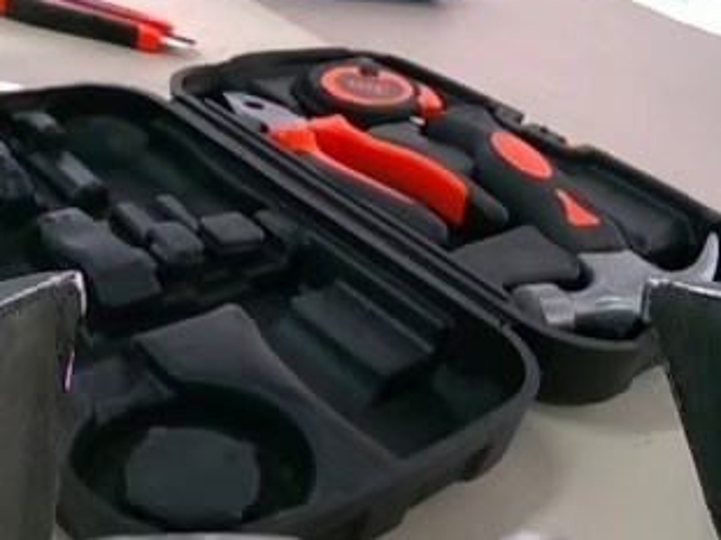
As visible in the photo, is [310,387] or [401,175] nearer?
[310,387]

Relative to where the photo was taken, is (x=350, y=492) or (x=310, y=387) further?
(x=310, y=387)

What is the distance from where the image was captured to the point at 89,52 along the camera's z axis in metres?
0.513

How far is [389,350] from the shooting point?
11.08 inches

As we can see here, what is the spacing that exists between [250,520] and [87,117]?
0.235m

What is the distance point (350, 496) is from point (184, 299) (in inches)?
4.00

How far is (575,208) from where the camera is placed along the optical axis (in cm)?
35.7

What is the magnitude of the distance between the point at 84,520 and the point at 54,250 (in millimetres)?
120

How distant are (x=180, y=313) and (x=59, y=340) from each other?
19.5 centimetres

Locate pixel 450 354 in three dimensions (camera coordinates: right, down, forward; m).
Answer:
(0.027, 0.026, 0.284)

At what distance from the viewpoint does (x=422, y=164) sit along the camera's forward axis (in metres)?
0.373

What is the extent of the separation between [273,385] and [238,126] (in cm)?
16.1

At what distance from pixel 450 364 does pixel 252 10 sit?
0.440 metres

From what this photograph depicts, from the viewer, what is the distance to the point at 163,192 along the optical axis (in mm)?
348

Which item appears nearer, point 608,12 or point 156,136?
point 156,136

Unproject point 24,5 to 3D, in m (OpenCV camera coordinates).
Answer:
(-0.199, -0.156, 0.532)

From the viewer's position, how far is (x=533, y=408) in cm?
29.5

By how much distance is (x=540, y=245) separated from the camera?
340mm

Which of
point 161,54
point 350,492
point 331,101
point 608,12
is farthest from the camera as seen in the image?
point 608,12

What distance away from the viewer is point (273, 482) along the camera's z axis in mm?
222

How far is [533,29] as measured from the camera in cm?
72.9

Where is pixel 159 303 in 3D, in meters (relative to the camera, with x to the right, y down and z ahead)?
(-0.063, 0.010, 0.286)

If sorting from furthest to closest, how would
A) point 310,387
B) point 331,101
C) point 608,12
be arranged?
point 608,12 → point 331,101 → point 310,387
